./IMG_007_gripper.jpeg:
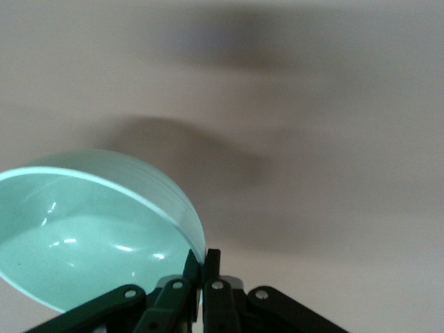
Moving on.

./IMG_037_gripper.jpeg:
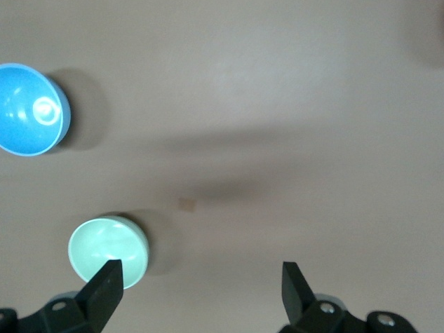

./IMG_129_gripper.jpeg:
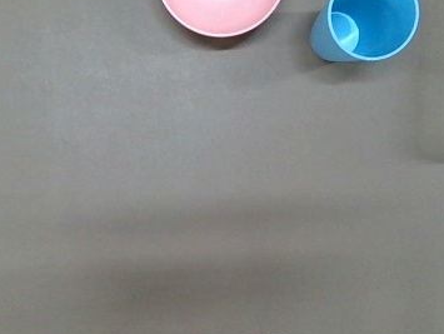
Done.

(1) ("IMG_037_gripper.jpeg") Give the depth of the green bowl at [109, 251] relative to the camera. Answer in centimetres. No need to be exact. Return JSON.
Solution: {"estimate_cm": 49}
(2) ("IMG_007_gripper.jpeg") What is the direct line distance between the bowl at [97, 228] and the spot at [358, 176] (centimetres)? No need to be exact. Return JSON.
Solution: {"estimate_cm": 21}
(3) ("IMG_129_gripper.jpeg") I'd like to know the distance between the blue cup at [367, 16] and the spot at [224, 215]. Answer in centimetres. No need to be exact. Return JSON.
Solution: {"estimate_cm": 27}
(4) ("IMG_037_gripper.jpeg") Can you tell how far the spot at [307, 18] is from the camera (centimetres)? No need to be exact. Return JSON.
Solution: {"estimate_cm": 40}
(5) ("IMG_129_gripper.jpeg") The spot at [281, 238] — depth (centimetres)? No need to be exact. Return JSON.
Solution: {"estimate_cm": 58}
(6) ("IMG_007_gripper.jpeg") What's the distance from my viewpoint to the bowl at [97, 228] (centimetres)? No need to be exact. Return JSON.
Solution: {"estimate_cm": 19}
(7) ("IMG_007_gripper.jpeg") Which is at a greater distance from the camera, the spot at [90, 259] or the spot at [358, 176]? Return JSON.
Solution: {"estimate": "spot at [358, 176]"}
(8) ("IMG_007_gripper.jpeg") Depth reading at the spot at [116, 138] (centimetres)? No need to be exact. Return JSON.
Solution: {"estimate_cm": 22}
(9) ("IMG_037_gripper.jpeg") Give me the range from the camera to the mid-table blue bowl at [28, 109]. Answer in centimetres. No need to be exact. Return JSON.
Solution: {"estimate_cm": 45}
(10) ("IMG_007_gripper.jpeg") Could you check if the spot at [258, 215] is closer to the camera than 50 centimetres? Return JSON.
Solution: {"estimate": true}
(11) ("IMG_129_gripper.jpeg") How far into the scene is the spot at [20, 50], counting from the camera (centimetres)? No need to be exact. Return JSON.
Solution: {"estimate_cm": 53}
